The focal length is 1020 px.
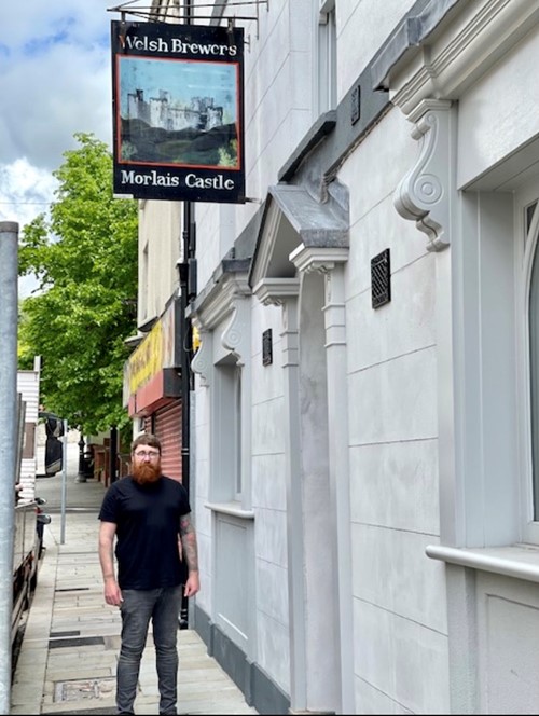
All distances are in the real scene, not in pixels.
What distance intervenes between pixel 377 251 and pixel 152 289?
13.7 meters

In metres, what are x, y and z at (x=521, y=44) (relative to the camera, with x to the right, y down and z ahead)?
(0.86, -1.07, 3.46)

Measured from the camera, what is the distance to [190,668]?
9312mm

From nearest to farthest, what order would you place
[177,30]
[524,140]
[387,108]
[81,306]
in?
[524,140]
[387,108]
[177,30]
[81,306]

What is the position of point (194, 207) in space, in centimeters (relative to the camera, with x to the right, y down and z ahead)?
(-94, -189, 1277)

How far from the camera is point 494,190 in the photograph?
4016 mm

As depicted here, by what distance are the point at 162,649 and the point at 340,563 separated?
1.68 m

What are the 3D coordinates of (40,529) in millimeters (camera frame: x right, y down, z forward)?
(-3931, 2951, 17422)

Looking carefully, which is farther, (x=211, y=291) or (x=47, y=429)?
(x=47, y=429)

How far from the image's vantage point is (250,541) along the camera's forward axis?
8375 millimetres

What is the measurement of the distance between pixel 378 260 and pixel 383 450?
0.94 m

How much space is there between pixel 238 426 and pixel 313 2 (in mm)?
4327

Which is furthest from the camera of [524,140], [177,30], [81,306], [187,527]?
[81,306]

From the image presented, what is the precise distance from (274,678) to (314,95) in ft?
13.6

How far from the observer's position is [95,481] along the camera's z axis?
47219 mm

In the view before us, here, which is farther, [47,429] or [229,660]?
[47,429]

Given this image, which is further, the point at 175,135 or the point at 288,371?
the point at 175,135

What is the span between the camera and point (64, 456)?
1717 cm

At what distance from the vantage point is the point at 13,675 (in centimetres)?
902

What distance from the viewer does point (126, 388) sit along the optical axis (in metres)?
20.8

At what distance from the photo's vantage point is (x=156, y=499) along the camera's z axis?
6422 mm

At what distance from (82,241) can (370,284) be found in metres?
22.9

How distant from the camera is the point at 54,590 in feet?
50.0
